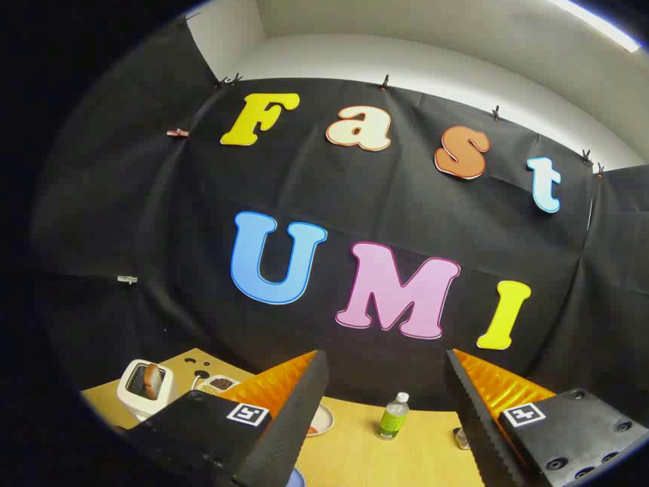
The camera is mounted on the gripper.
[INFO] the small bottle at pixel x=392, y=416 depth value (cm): 45.0
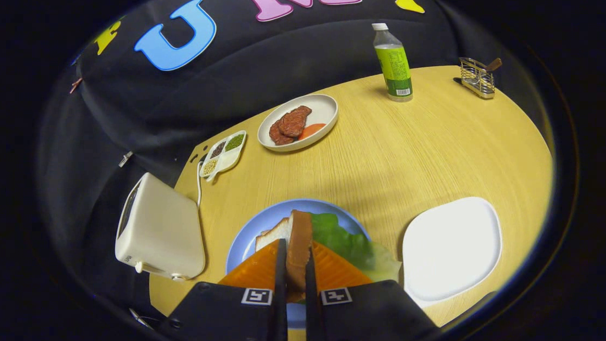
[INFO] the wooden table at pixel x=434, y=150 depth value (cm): 22.4
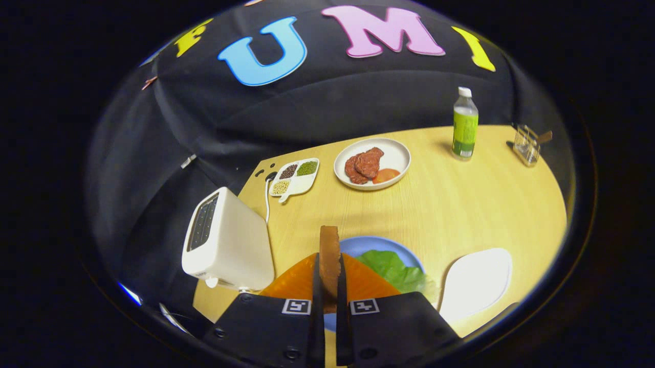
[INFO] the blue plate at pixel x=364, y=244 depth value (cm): 26.6
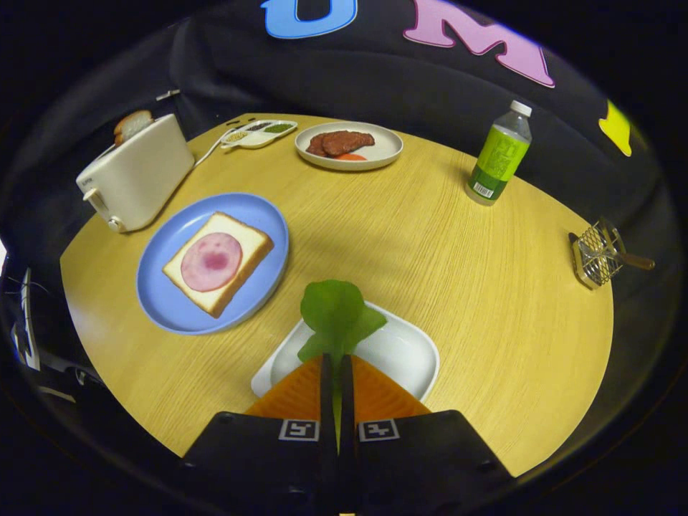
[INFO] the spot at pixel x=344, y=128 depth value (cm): 44.8
